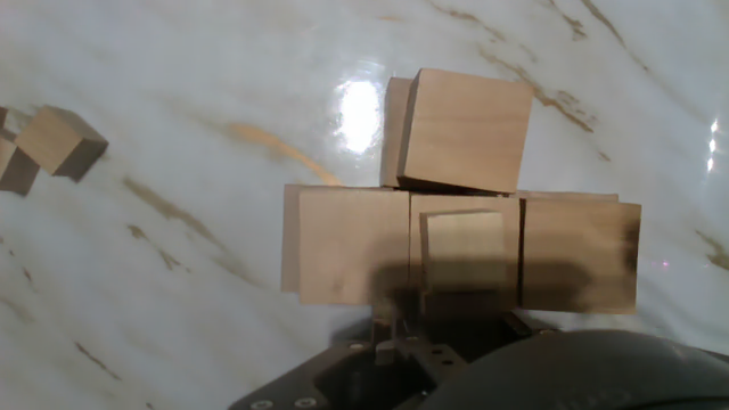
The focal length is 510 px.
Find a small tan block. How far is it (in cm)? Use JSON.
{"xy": [467, 119], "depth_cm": 22.1}
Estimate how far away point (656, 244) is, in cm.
33.6
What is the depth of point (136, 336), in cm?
33.5
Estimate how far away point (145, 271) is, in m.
0.334
